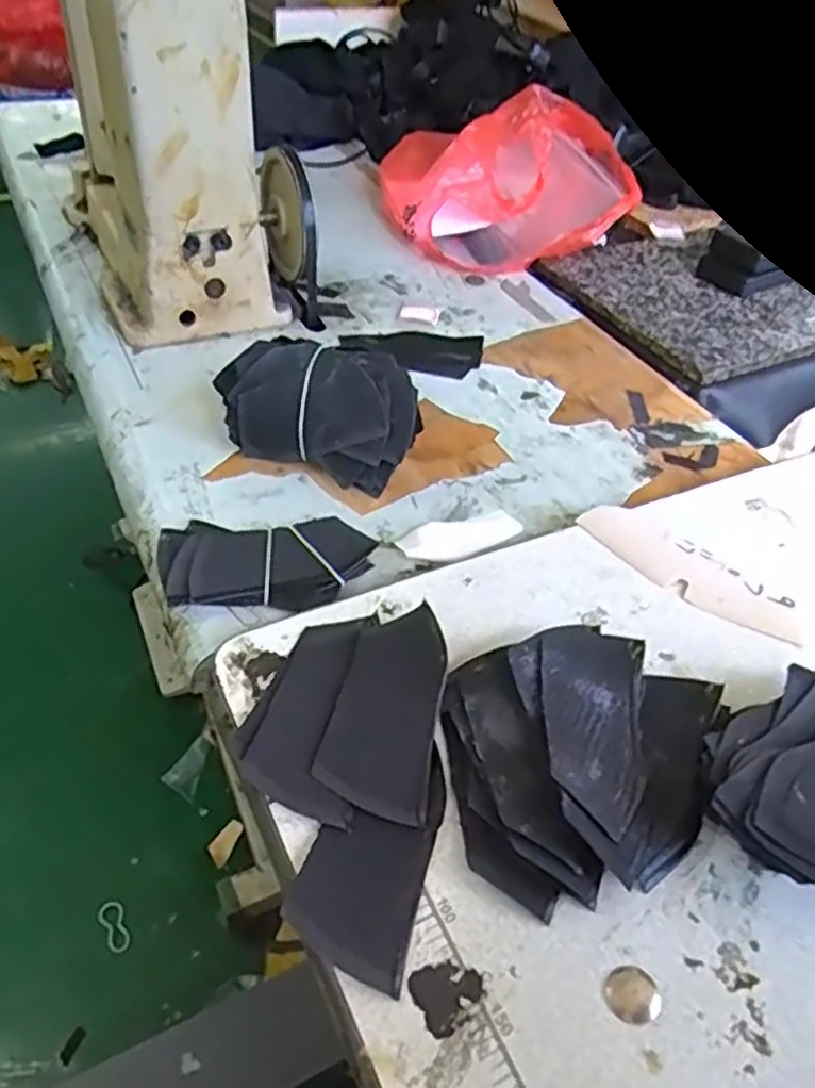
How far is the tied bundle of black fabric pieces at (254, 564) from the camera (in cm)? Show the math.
Edge pixels: (157, 569), (369, 562)
Physical size: about 14.6 cm
Size in the image = sqrt((369 - 157)^2 + (569 - 562)^2) = 212 px
Focal length: about 770 px
Depth = focal length * physical size / size in the image = 770 * 14.6 / 212 = 53.0 cm
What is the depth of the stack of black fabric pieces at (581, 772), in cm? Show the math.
Edge pixels: (548, 630), (548, 922)
Physical size: about 15.8 cm
Size in the image = 922 - 630 = 292 px
Depth = focal length * physical size / size in the image = 770 * 15.8 / 292 = 41.7 cm
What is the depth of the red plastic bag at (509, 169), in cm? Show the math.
Edge pixels: (394, 228), (613, 141)
Physical size: about 29.4 cm
Size in the image = sqrt((613 - 394)^2 + (228 - 141)^2) = 236 px
Depth = focal length * physical size / size in the image = 770 * 29.4 / 236 = 95.9 cm
